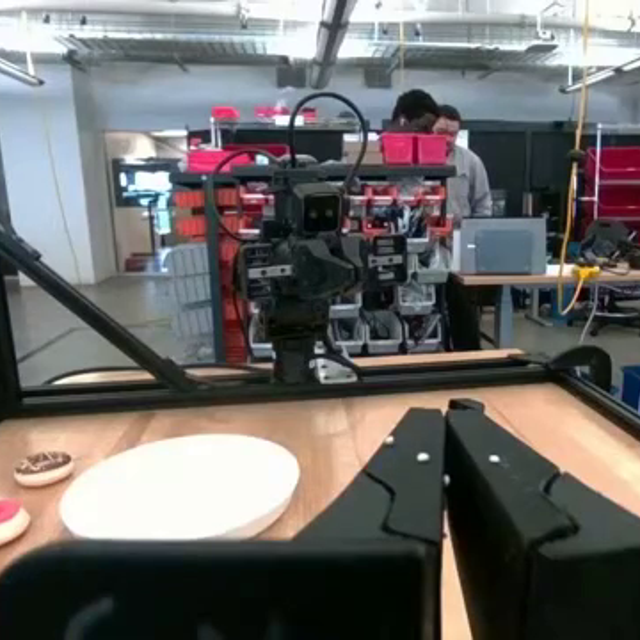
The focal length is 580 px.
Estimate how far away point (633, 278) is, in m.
2.245
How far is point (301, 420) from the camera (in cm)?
69.3
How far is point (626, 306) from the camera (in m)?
4.067
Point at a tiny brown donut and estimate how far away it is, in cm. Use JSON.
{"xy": [45, 468], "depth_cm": 57.0}
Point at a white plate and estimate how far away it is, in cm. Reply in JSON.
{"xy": [194, 488], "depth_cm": 50.8}
